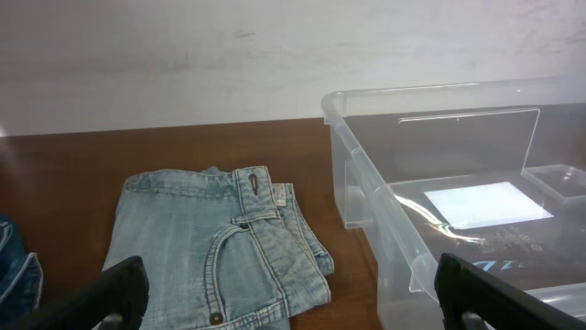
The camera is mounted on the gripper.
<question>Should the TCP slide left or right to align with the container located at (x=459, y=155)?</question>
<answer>Right</answer>
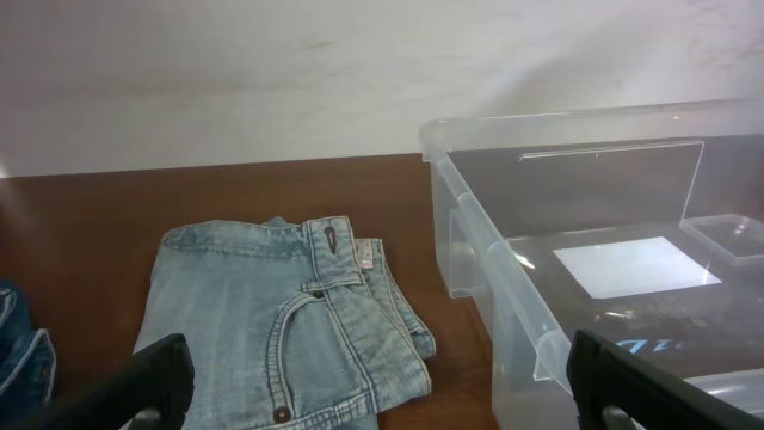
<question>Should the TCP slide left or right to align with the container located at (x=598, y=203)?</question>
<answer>Right</answer>
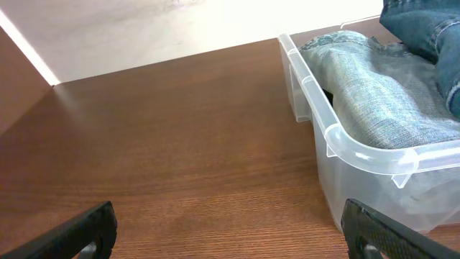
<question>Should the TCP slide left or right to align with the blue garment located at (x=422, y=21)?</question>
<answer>Right</answer>
